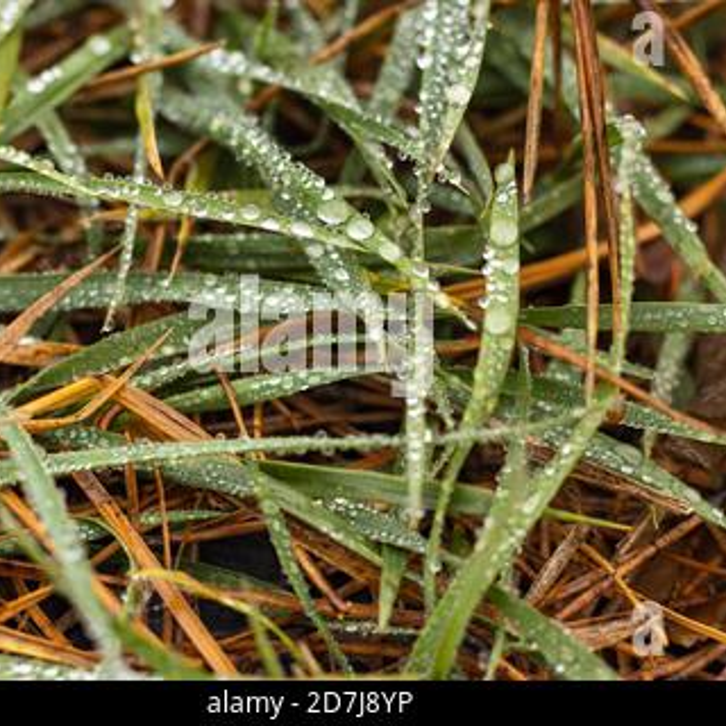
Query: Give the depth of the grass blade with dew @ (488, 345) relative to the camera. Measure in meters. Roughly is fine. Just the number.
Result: 0.27
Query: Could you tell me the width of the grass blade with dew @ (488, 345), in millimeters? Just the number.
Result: 4
